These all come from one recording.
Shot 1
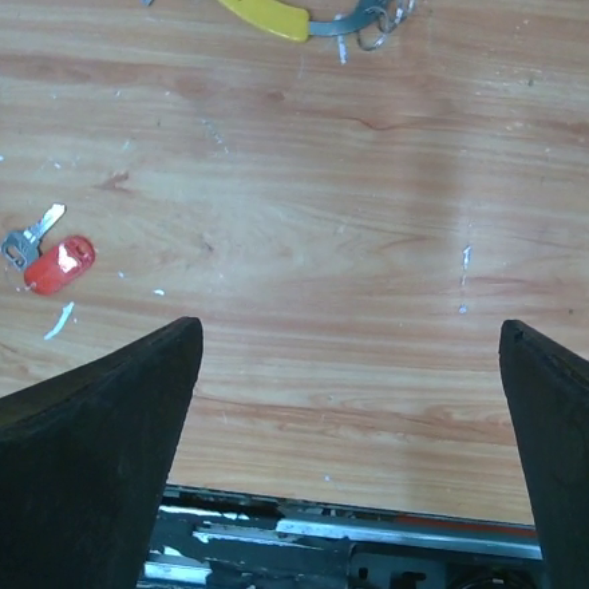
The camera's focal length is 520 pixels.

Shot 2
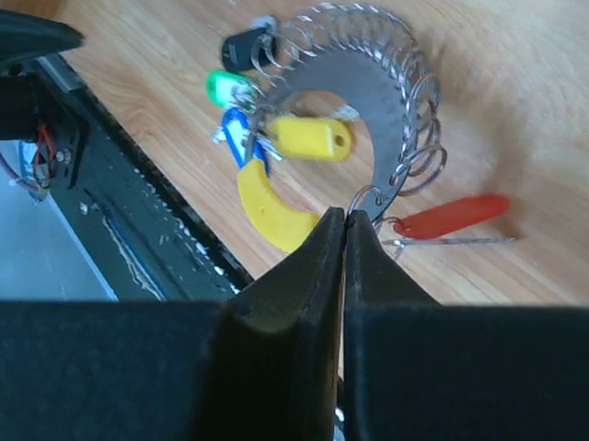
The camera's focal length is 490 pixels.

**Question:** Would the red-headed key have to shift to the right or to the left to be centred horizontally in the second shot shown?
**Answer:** left

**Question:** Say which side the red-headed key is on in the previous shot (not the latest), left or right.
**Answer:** left

